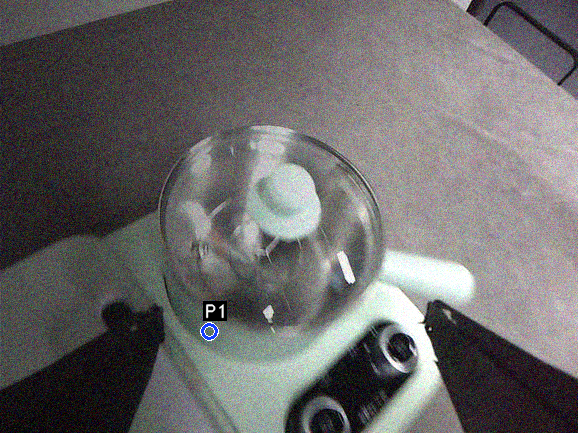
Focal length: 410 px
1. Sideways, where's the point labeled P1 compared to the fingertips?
Left by 59 millimeters.
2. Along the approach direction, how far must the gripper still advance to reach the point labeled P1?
About 124 millimeters.
